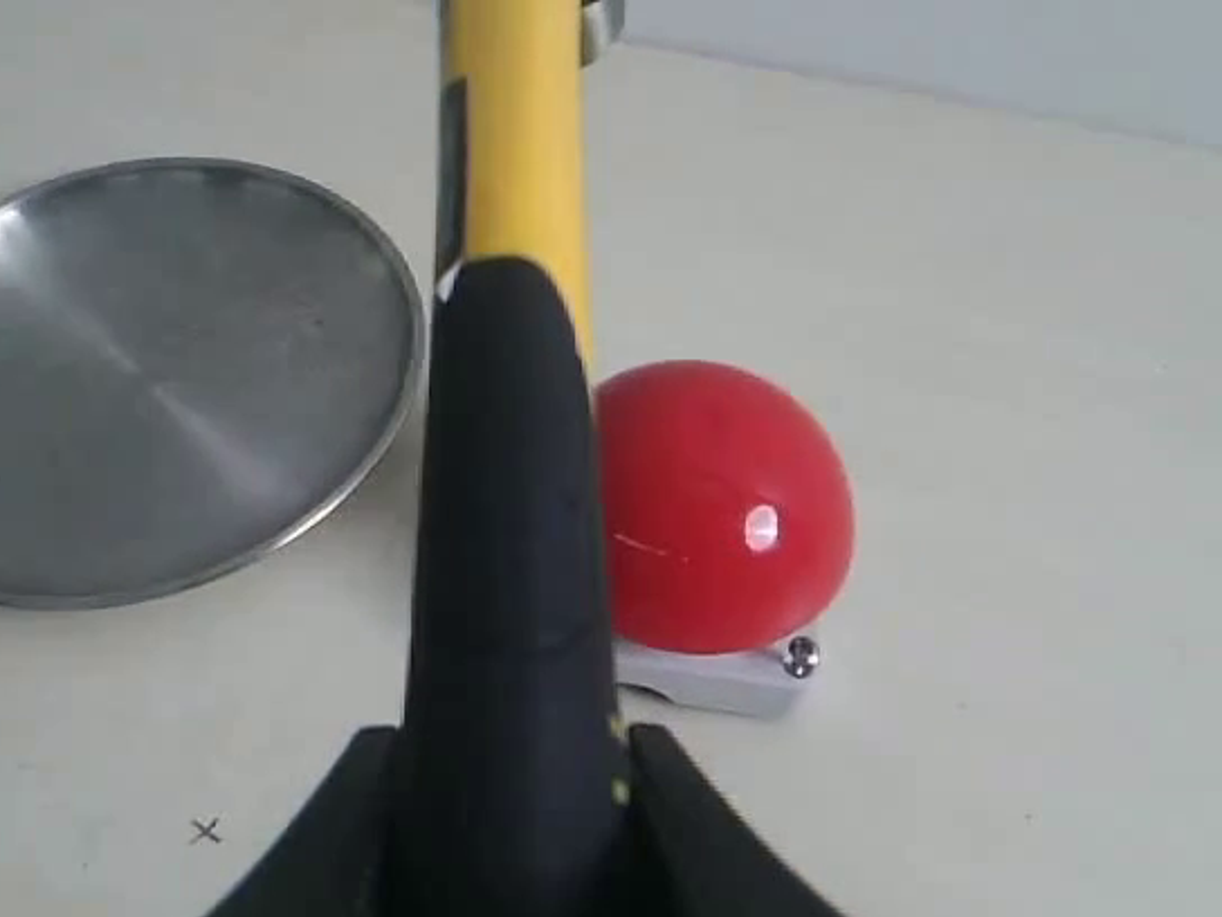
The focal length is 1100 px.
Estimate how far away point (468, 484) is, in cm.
10.1
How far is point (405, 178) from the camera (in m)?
0.450
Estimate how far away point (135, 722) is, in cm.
31.6
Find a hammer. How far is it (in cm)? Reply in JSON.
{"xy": [515, 338], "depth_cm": 10.9}
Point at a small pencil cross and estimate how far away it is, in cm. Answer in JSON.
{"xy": [205, 832], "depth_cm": 29.7}
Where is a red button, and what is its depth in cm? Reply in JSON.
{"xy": [724, 506], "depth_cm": 27.0}
